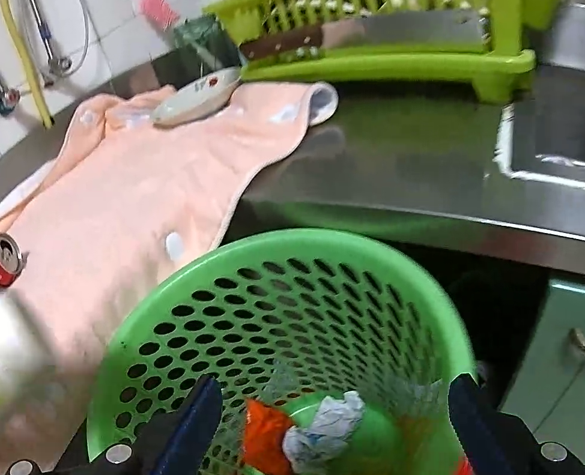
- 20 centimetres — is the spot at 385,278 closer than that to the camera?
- No
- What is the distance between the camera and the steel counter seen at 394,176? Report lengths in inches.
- Approximately 11.5 inches.
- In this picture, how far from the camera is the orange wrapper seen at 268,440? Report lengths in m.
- Estimated at 0.345 metres.
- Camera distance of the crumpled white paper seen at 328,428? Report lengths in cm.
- Its depth is about 34.6 centimetres.
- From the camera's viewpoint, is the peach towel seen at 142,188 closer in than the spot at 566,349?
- No
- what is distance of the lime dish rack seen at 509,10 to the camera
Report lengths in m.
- 0.280 metres from the camera.
